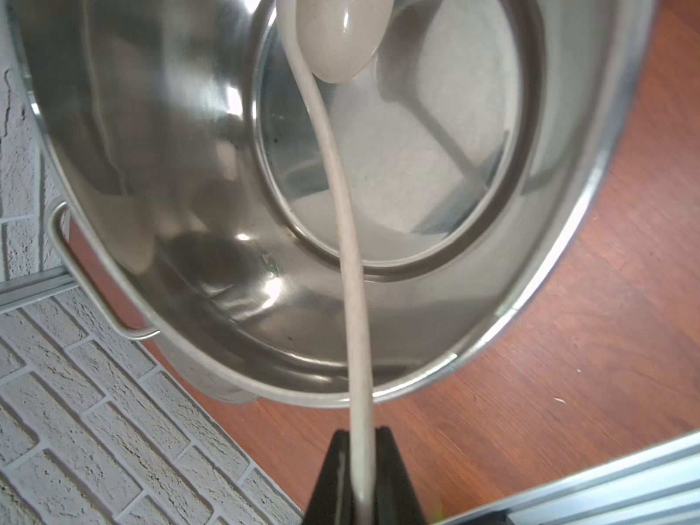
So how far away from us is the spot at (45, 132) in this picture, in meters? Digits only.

0.170

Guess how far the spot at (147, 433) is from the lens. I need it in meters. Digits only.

0.529

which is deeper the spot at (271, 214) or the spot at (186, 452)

spot at (186, 452)

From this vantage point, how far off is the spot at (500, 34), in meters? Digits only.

0.194

